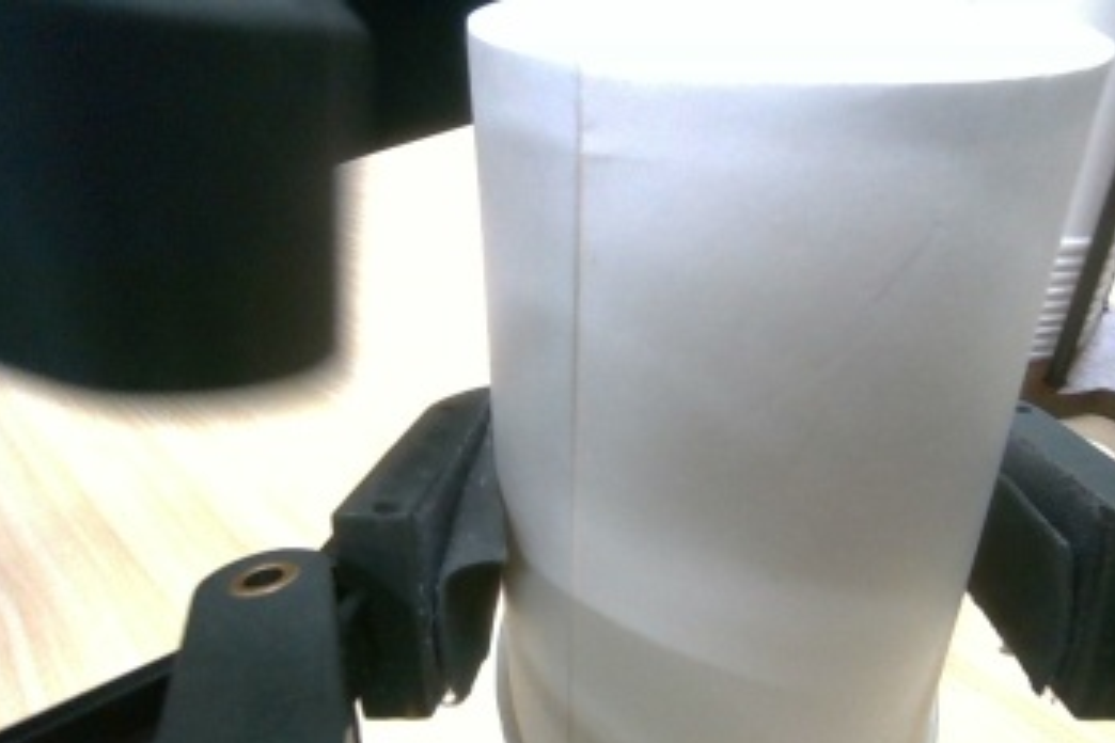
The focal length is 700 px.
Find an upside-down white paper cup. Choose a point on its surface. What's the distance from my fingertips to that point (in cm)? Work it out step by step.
Where the fingertips would meet: at (714, 425), depth: about 11.2 cm
Upside-down white paper cup: at (783, 369), depth: about 5.3 cm
Forward = object depth - fingertip depth = 5.3 - 11.2 = -5.9 cm
Right of the fingertips: about 0.1 cm
Down from the fingertips: about -0.8 cm
Straight-line distance = sqrt(forward^2 + right^2 + down^2) = sqrt((-5.9)^2 + 0.1^2 + (-0.8)^2) = 6.0 cm
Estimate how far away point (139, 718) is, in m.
0.061
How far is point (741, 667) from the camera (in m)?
0.067
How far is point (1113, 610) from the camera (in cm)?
6.7
